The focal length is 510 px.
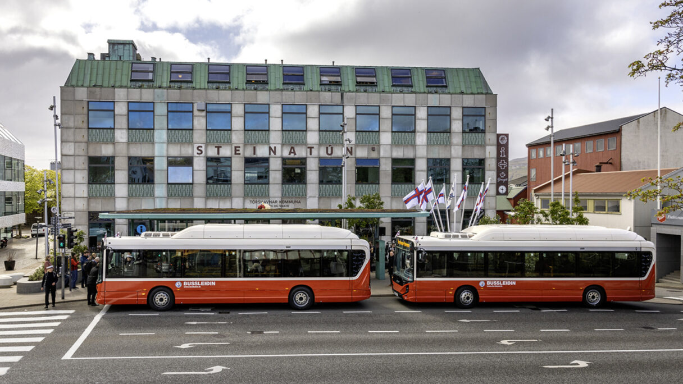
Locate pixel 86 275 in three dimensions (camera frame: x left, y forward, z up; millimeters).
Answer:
(11535, 23266, -3777)

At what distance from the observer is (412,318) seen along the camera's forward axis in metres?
18.6

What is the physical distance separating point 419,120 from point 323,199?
31.3 ft

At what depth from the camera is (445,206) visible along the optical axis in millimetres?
36406

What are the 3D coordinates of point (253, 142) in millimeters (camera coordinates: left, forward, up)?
(6602, 38344, 3710)

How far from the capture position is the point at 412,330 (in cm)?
1673

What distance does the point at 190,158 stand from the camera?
124 ft

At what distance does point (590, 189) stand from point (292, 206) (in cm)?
2398

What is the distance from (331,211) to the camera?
25859 millimetres

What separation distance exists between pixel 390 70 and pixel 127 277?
27.9 metres

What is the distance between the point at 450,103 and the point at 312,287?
24.4 metres

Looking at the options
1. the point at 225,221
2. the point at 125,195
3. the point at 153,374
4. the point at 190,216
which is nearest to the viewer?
the point at 153,374

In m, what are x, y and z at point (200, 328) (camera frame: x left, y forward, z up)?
(4.64, 16.89, -4.48)

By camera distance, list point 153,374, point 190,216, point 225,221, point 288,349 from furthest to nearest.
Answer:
1. point 225,221
2. point 190,216
3. point 288,349
4. point 153,374

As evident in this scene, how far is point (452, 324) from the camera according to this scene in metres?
17.7

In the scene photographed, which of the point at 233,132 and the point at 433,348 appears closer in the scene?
the point at 433,348

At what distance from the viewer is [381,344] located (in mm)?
14914

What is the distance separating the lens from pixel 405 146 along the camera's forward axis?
39.5m

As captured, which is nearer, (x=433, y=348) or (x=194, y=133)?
(x=433, y=348)

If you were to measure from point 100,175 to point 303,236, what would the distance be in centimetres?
2361

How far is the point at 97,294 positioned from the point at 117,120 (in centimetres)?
2128

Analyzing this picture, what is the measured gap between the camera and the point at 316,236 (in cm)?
2027

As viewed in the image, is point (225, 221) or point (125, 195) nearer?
point (225, 221)
